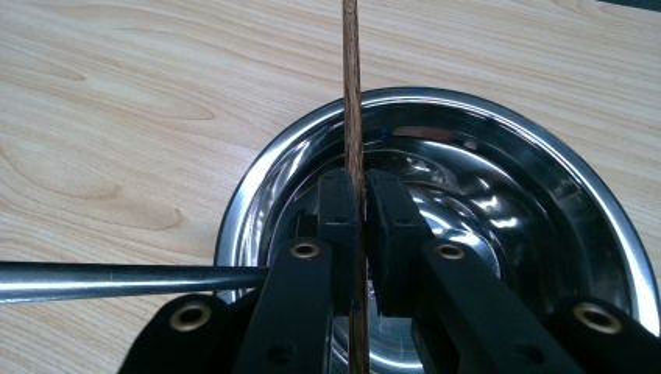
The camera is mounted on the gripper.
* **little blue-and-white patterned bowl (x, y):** no little blue-and-white patterned bowl in view
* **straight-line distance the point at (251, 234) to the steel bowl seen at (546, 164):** 11.1cm
